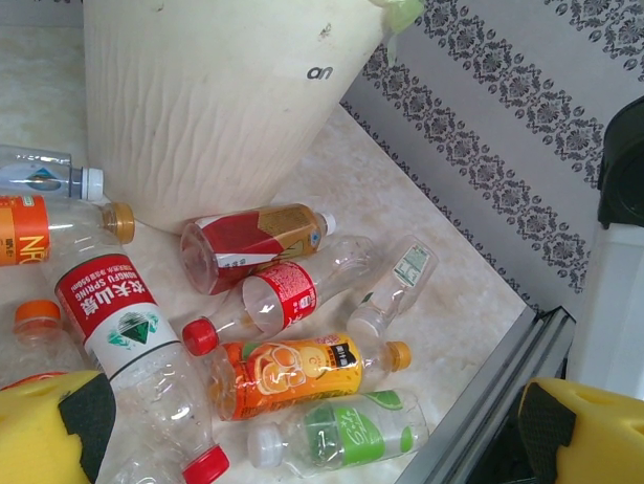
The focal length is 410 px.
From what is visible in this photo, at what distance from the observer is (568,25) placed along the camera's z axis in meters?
0.581

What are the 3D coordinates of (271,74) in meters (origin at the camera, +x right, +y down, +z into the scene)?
(-0.036, -0.119, 0.293)

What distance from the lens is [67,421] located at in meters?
0.076

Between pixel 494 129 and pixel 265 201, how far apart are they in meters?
0.442

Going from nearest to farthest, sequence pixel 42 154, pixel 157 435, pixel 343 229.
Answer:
pixel 157 435
pixel 42 154
pixel 343 229

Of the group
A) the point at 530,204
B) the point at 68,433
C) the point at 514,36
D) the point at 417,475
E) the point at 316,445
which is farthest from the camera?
the point at 530,204

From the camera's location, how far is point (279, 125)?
0.341 metres

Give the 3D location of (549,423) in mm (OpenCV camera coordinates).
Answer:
(47, 37, 85)

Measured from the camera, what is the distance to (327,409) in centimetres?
34.4

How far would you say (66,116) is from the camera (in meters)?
0.470

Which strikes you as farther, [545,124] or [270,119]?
[545,124]

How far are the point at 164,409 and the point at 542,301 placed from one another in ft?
2.167

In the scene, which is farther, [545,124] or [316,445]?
[545,124]

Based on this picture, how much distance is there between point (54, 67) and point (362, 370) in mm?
519

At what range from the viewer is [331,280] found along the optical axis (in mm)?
436

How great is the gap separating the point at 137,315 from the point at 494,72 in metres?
0.636

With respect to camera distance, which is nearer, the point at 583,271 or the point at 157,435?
the point at 157,435

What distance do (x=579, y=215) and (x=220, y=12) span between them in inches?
24.33

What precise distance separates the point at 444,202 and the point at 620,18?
14.35 inches

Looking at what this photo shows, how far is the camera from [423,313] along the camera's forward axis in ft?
1.795

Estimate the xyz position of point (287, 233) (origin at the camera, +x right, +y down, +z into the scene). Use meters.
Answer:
(-0.036, -0.009, 0.434)

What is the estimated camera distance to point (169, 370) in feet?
0.996

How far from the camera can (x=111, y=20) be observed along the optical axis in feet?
0.939
